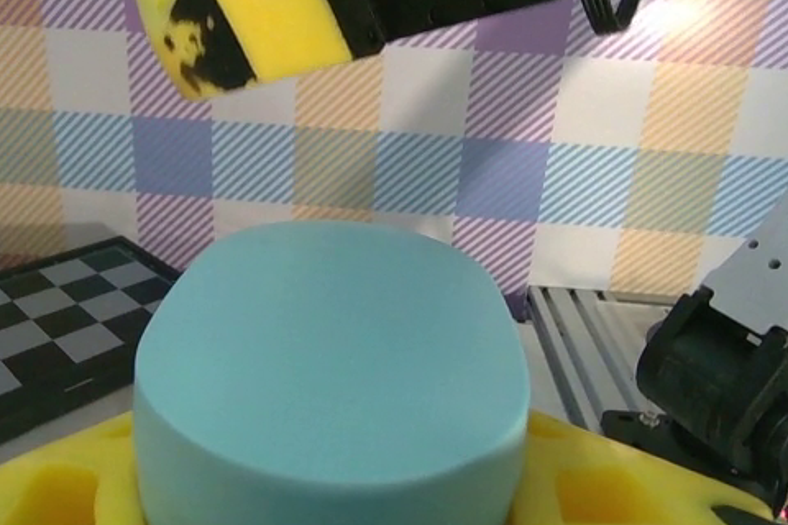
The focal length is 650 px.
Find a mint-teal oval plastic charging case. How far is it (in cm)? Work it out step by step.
Position in the image: (332, 374)
Edge pixels: (133, 405), (527, 405)
Span in the image = 527 - 133 = 394 px
True span ≈ 3.5 cm
Depth = focal length · true span / span in the image = 650 · 3.5 / 394 = 5.8 cm
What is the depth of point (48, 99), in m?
0.69
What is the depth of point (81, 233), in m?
0.74
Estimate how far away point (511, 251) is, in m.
0.70
